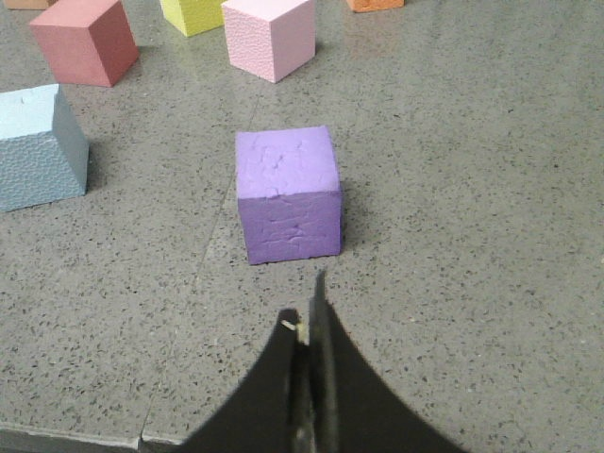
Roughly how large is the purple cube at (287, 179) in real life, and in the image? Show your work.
True size ~ 8.0 cm
Edges: (284, 130), (294, 258)
Apparent size = sqrt((294 - 284)**2 + (258 - 130)**2) = 128 px
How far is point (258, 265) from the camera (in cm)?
29.5
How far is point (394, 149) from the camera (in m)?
0.365
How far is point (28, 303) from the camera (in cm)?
28.5
